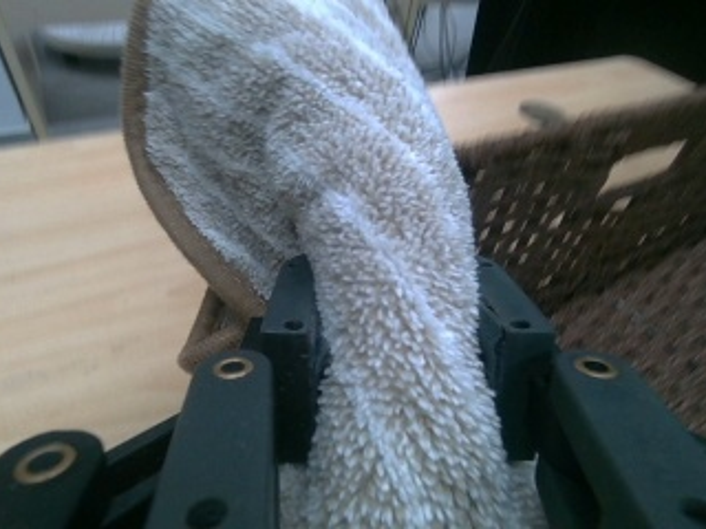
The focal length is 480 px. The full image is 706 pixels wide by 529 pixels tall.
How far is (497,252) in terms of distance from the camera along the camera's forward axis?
218 mm

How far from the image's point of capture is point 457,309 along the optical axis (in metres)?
0.083

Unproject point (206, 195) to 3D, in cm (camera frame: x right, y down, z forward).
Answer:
(-3.6, -1.7, 11.5)

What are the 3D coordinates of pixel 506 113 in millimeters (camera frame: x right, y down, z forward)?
(151, -149, 475)

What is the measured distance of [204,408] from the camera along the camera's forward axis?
0.062m

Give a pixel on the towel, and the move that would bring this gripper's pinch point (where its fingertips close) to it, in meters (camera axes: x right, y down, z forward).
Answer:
(356, 221), offset (-0.006, -0.015, -0.028)

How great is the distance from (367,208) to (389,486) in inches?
1.80

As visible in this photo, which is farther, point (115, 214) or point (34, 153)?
point (34, 153)

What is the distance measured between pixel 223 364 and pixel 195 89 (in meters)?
0.061

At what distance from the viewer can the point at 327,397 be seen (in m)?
0.077

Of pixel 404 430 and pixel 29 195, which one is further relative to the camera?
pixel 29 195

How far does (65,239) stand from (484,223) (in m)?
0.241

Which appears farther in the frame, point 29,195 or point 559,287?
point 29,195

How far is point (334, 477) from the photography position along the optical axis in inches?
2.76

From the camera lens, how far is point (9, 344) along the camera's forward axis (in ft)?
0.742

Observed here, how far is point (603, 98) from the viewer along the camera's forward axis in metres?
0.534

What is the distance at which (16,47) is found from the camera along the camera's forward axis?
1.188m
